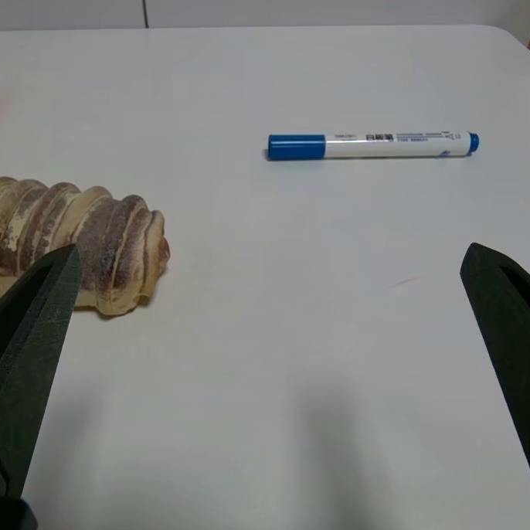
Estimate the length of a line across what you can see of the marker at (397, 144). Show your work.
Actual size ≈ 15.0 cm
Endpoints: (268, 147), (478, 143)
Apparent size = √((478 − 268)² + (147 − 143)²) = 210 px
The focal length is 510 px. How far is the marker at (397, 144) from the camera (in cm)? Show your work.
Depth = focal length × actual size ÷ apparent size = 510 × 15.0 ÷ 210 = 36.4 cm
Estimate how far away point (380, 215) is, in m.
0.310
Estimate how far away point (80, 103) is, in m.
0.436
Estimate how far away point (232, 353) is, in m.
0.230
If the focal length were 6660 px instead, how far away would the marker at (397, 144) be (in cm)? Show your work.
Depth = focal length × actual size ÷ apparent size = 6660 × 15.0 ÷ 210 = 475.7 cm
